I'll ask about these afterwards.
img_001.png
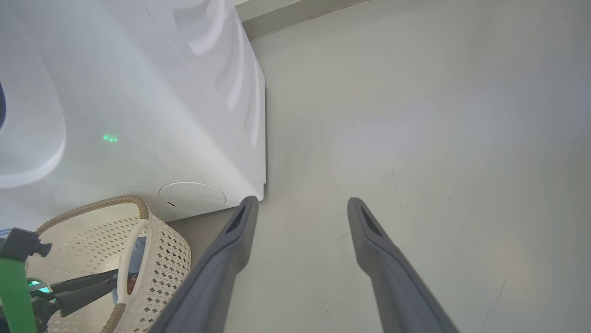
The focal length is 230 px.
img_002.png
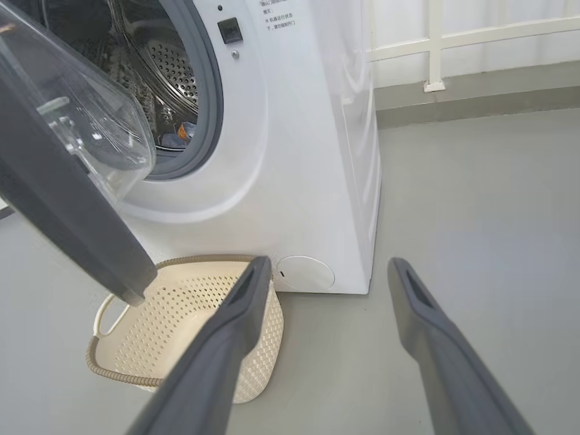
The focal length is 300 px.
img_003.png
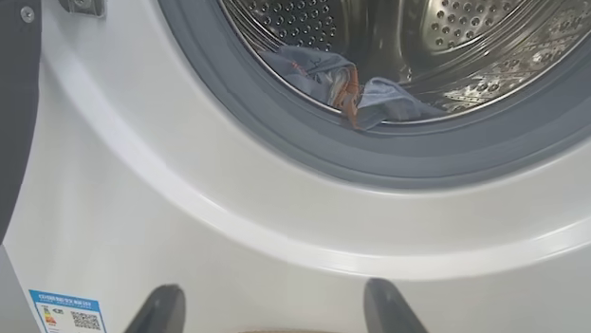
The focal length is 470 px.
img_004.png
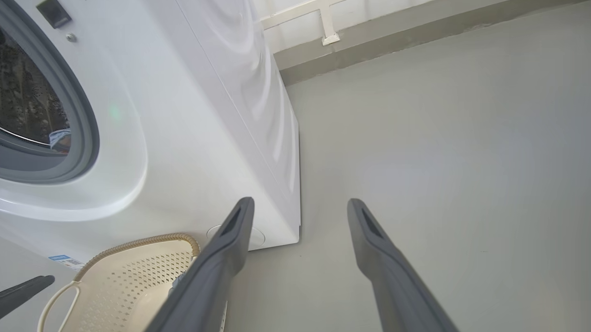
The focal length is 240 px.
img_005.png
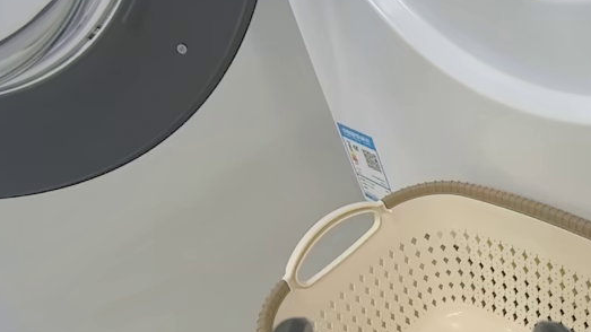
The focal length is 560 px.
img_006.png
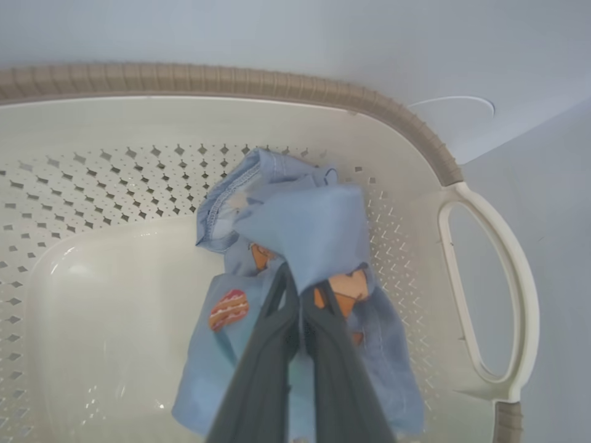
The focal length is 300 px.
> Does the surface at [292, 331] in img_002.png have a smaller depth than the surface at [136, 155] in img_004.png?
No
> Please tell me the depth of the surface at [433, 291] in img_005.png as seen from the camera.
49.3 centimeters
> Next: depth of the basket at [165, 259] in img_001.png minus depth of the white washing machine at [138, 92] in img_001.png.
10.5 centimeters
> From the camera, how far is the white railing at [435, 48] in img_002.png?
84.0 centimeters
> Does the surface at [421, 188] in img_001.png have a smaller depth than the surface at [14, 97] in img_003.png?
No
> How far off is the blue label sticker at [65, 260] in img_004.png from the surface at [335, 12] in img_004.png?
107.8 centimeters
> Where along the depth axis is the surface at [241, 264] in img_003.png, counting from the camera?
35.3 centimeters
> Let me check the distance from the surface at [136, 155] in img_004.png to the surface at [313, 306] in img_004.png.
33.0 centimeters
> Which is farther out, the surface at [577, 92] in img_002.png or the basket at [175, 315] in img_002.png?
The surface at [577, 92] in img_002.png
